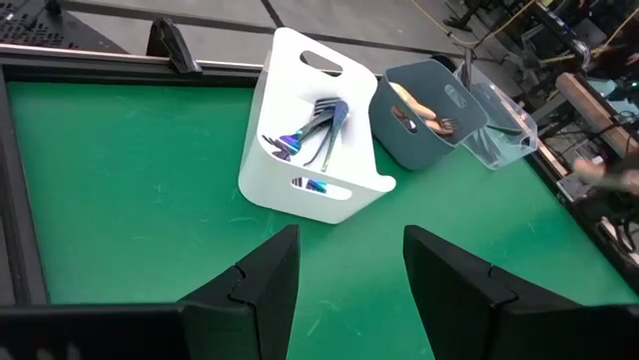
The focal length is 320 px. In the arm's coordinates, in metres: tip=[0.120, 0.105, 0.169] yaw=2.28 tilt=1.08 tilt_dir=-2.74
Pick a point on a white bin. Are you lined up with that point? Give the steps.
White bin: at (299, 120)
Going straight down, the gripper lands at: (216, 340)
Gap right in the picture ≈ 0.044 m
Gap up in the picture ≈ 0.239 m
Picture right, in the arm's axes = (cos(yaw), sin(yaw)) = (cos(2.28), sin(2.28)) = (-0.651, 0.759)
Picture up, in the arm's axes = (-sin(yaw), cos(yaw)) = (-0.759, -0.651)
Move = gap right × picture right + gap up × picture up = 0.044 × (-0.651, 0.759) + 0.239 × (-0.759, -0.651) = (-0.210, -0.122) m
Target = tip + move = (0.120, 0.105) + (-0.210, -0.122) = (-0.090, -0.017) m
Distance to move = √((-0.210)² + (-0.122)²) = 0.243 m
Lined up (within 0.02 m)? 0.243 ≥ 0.02, so no
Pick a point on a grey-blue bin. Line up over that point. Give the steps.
Grey-blue bin: at (424, 125)
Going straight down, the gripper lands at: (216, 340)
Gap right in the picture ≈ 0.193 m
Gap up in the picture ≈ 0.256 m
Picture right, in the arm's axes = (cos(yaw), sin(yaw)) = (cos(2.28), sin(2.28)) = (-0.651, 0.759)
Picture up, in the arm's axes = (-sin(yaw), cos(yaw)) = (-0.759, -0.651)
Move = gap right × picture right + gap up × picture up = 0.193 × (-0.651, 0.759) + 0.256 × (-0.759, -0.651) = (-0.320, -0.020) m
Target = tip + move = (0.120, 0.105) + (-0.320, -0.020) = (-0.200, 0.085) m
Distance to move = √((-0.320)² + (-0.020)²) = 0.321 m
Lined up before the move (within 0.02 m)? 0.321 ≥ 0.02, so no
